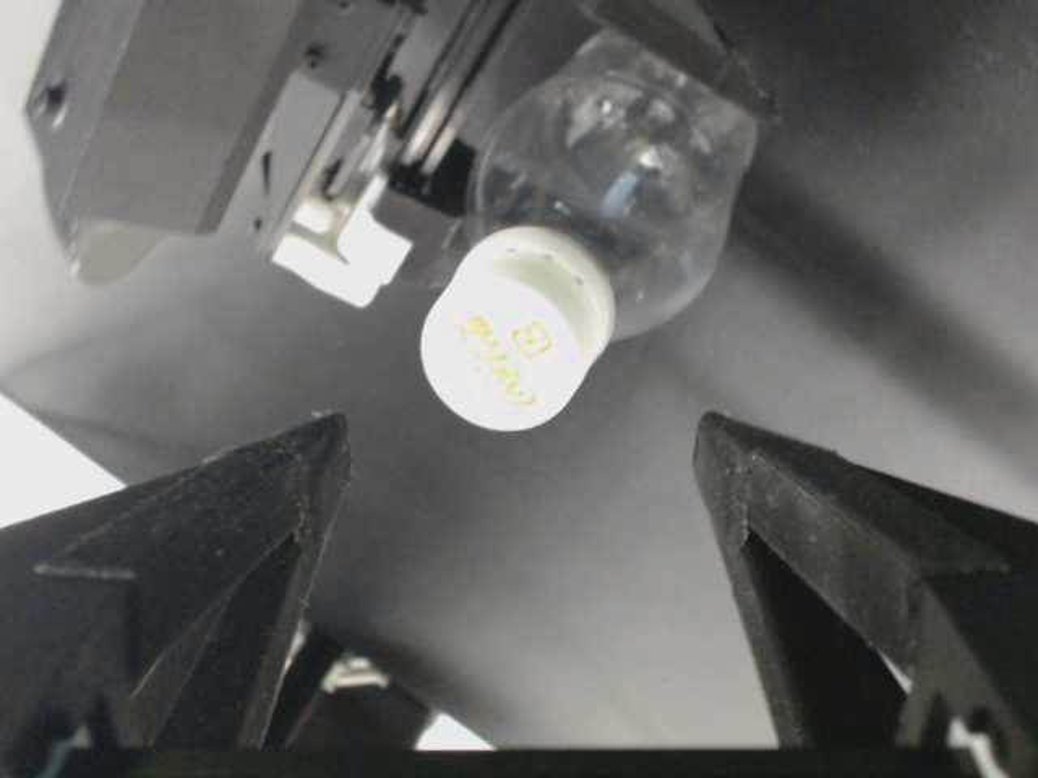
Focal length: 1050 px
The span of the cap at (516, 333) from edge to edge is 3.1 cm.
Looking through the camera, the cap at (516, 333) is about 19.4 cm away.
